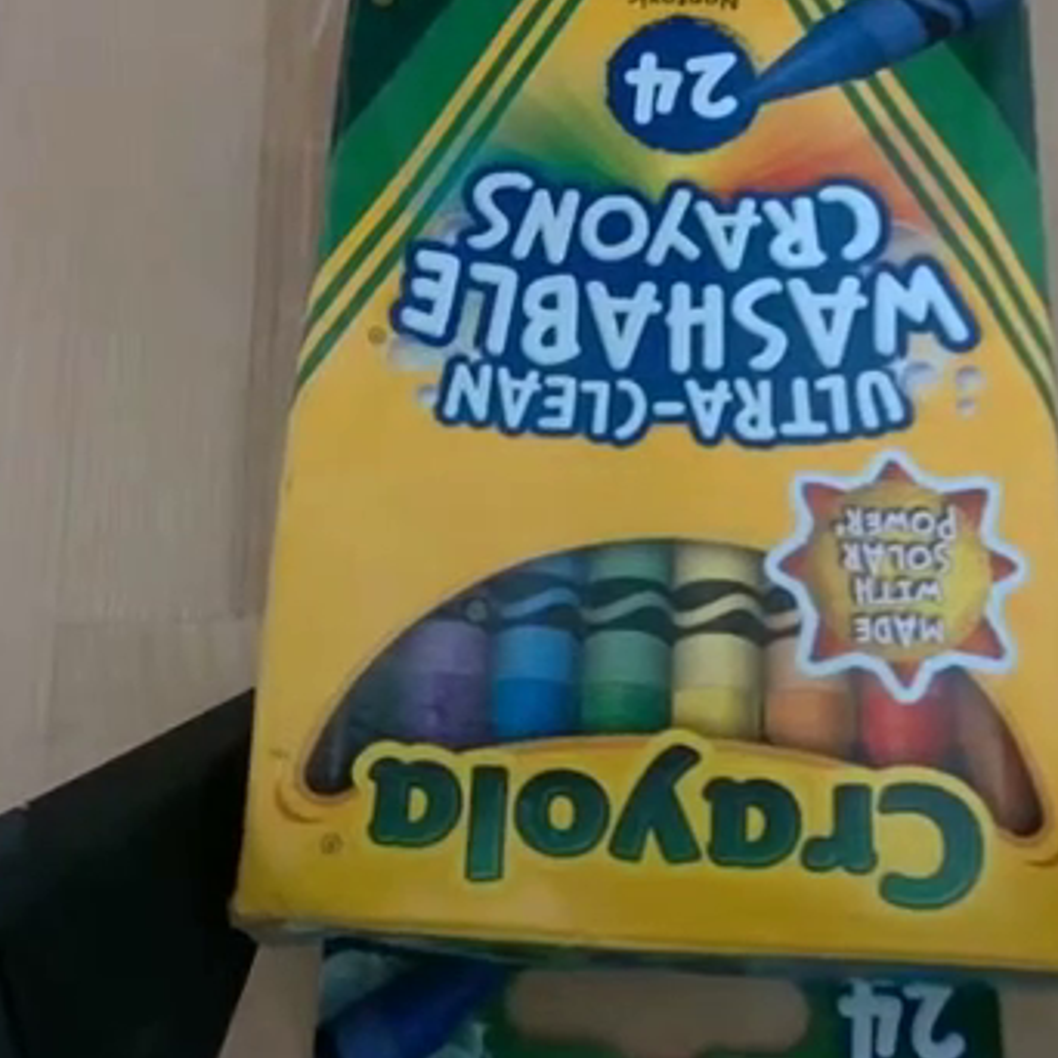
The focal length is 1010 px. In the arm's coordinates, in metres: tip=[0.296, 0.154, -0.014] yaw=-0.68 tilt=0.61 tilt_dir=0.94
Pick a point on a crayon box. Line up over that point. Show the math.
Crayon box: at (675, 685)
Going straight down, the gripper lands at: (648, 721)
Gap right in the picture ≈ 0.001 m
Gap up in the picture ≈ 0.001 m
Picture right, in the arm's axes = (cos(yaw), sin(yaw)) = (cos(-0.68), sin(-0.68)) = (0.778, -0.629)
Picture up, in the arm's axes = (-sin(yaw), cos(yaw)) = (0.629, 0.778)
Move = gap right × picture right + gap up × picture up = 0.001 × (0.778, -0.629) + 0.001 × (0.629, 0.778) = (0.001, 0.000) m
Target = tip + move = (0.296, 0.154) + (0.001, 0.000) = (0.297, 0.154) m
Distance to move = √(0.001² + 0.000²) = 0.001 m
Lined up before moving (within 0.02 m)? 0.001 < 0.02, so yes
